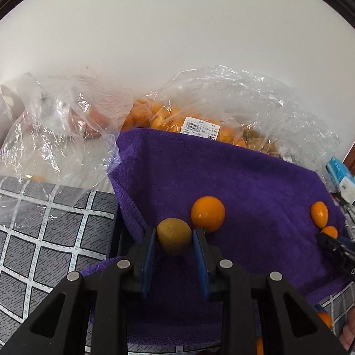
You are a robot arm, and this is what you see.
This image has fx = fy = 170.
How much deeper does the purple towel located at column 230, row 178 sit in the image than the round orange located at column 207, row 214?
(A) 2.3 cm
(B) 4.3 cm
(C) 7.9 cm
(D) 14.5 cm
(C) 7.9 cm
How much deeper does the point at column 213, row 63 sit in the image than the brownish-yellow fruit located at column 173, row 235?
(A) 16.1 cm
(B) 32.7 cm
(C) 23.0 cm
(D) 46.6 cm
(A) 16.1 cm
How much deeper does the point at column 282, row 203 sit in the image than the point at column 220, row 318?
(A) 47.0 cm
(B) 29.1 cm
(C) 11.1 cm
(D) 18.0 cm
(C) 11.1 cm
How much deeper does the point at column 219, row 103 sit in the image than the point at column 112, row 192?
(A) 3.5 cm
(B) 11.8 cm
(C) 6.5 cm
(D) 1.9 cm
(B) 11.8 cm
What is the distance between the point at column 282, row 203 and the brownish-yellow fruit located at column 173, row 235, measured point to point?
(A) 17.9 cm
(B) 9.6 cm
(A) 17.9 cm
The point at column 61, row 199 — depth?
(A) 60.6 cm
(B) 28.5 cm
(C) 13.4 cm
(C) 13.4 cm
